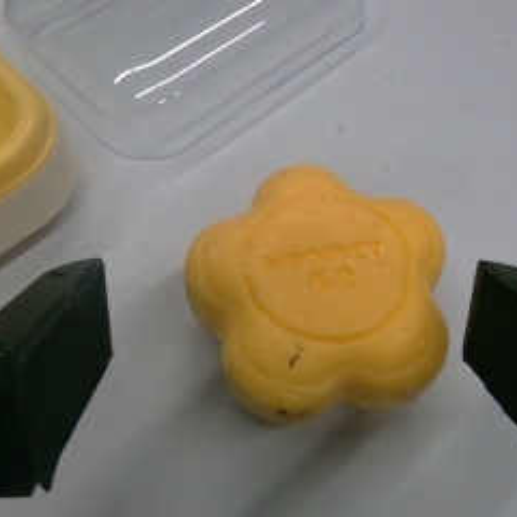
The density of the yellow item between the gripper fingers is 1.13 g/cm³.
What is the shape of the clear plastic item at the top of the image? Rectangular with rounded corners
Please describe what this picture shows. The picture shows a yellow, flower-shaped object with embossed lettering between two dark gripper fingers, with a clear plastic item and part of a yellow and white object nearby.
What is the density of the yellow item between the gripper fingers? The density of the yellow item is 1.13 g/cm³.
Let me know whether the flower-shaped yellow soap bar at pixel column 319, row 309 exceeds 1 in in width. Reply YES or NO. YES
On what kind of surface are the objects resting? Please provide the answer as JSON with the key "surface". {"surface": "plain white or light grey surface"}
